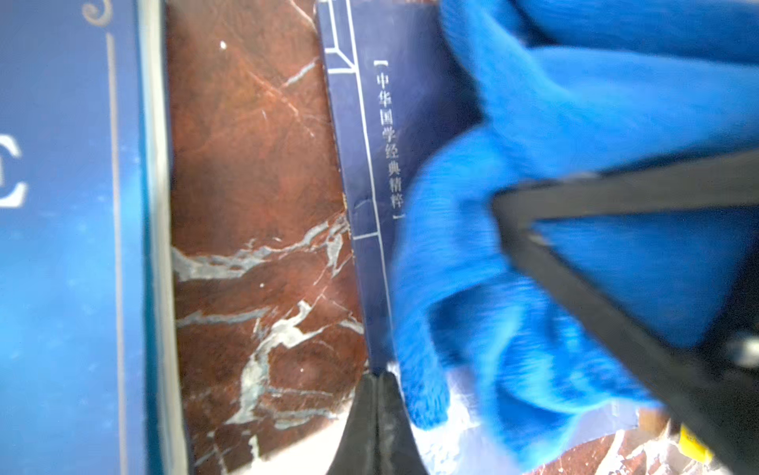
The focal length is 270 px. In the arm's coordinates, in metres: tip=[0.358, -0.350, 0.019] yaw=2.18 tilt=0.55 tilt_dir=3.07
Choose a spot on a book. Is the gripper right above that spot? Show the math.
Book: at (91, 406)
Where the gripper would land: (369, 371)
Gap right in the image ≈ -0.074 m
Gap up in the image ≈ 0.015 m, ignoring height (the point only appears below the landing spot because of the viewpoint)
Image right, in the arm's axes = (cos(yaw), sin(yaw)) = (cos(2.18), sin(2.18)) = (-0.572, 0.820)
Image up, in the arm's axes = (-sin(yaw), cos(yaw)) = (-0.820, -0.572)
Move = gap right × image right + gap up × image up = -0.074 × (-0.572, 0.820) + 0.015 × (-0.820, -0.572) = (0.030, -0.069) m
New position = tip + move = (0.358, -0.350) + (0.030, -0.069) = (0.388, -0.419) m
Distance to move = √(0.030² + (-0.069)²) = 0.075 m
Lined up (within 0.02 m)? 0.075 ≥ 0.02, so no
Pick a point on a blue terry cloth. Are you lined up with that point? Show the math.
Blue terry cloth: at (612, 84)
Where the gripper would land: (369, 371)
Gap right in the image ≈ 0.045 m
Gap up in the image ≈ 0.087 m
Image right, in the arm's axes = (cos(yaw), sin(yaw)) = (cos(2.18), sin(2.18)) = (-0.572, 0.820)
Image up, in the arm's axes = (-sin(yaw), cos(yaw)) = (-0.820, -0.572)
Move = gap right × image right + gap up × image up = 0.045 × (-0.572, 0.820) + 0.087 × (-0.820, -0.572) = (-0.097, -0.013) m
New position = tip + move = (0.358, -0.350) + (-0.097, -0.013) = (0.261, -0.363) m
Distance to move = √((-0.097)² + (-0.013)²) = 0.098 m
Lined up (within 0.02 m)? 0.098 ≥ 0.02, so no
